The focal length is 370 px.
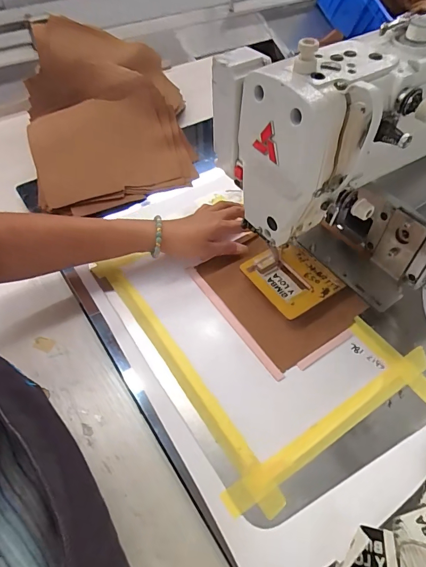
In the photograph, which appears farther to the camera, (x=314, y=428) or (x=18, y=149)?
(x=18, y=149)

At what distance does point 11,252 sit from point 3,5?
1.48 meters

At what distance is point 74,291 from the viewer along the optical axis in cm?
51.6

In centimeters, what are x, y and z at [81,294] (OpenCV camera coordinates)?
(-18.0, 1.6, 51.0)

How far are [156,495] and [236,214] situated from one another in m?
0.37

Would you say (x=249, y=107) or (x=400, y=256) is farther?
(x=400, y=256)

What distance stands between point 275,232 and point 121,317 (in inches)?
8.63

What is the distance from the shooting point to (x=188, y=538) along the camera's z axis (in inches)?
13.66

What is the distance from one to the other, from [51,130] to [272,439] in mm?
610

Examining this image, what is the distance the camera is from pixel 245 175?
422 mm

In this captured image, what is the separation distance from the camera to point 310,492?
0.35m

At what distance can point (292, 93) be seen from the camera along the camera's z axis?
308mm

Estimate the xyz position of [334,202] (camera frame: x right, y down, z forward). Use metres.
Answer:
(0.129, -0.086, 0.395)

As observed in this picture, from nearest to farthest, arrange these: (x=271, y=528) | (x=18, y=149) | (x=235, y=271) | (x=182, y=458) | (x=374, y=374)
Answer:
(x=271, y=528), (x=182, y=458), (x=374, y=374), (x=235, y=271), (x=18, y=149)

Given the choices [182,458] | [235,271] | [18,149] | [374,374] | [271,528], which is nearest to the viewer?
[271,528]

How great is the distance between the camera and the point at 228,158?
431 millimetres

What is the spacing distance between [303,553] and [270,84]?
0.41 m

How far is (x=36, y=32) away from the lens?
27.53 inches

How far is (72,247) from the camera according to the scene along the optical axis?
0.47 meters

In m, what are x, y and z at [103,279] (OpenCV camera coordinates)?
(-0.152, -0.006, 0.517)

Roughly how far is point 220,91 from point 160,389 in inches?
12.65

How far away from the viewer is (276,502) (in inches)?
13.55

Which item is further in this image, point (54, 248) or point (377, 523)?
point (54, 248)
